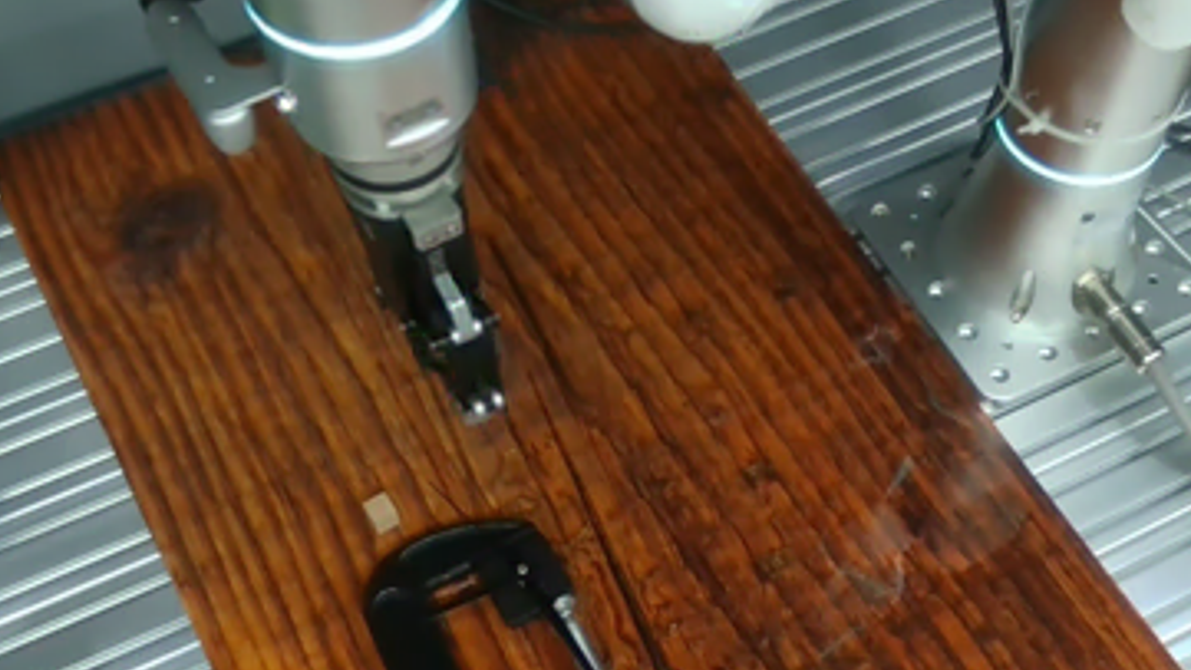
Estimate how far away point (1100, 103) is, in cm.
101.5
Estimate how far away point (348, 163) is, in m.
0.749
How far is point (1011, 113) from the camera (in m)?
1.077
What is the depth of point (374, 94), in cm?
70.7
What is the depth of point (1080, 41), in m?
0.983
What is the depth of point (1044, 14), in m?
1.003
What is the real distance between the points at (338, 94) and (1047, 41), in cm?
51.3
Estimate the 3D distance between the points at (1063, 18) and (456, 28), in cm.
44.7
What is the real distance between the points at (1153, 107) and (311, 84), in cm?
58.7
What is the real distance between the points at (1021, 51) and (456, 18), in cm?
46.8
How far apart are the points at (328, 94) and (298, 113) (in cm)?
3.1
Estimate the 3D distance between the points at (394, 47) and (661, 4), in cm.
13.6
